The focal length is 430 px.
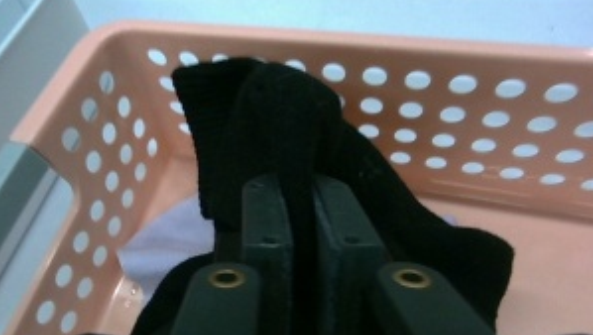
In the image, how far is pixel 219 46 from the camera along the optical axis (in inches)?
6.57

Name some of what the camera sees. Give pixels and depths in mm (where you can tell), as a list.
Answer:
- black cloth (272, 123)
- pink perforated basket (530, 102): 156 mm

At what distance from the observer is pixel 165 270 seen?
0.584 ft

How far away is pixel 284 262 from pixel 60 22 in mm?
202

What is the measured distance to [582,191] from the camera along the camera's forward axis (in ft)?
0.608

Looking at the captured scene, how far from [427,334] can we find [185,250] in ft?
0.464

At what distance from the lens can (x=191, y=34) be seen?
16.6cm

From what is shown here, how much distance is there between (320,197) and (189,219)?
0.114 meters

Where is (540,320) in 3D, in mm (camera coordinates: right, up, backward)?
(95, -60, -175)

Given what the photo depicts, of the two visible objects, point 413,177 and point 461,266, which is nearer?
point 461,266

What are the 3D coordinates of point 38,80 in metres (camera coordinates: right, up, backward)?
(-0.129, 0.044, -0.205)

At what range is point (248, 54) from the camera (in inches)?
6.56

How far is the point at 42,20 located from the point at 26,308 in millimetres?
138

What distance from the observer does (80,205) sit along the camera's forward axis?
0.167 m

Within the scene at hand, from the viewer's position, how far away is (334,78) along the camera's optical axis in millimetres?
166

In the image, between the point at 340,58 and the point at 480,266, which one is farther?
the point at 340,58

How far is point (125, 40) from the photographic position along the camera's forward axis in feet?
0.568

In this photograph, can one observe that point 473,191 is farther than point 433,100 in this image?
Yes
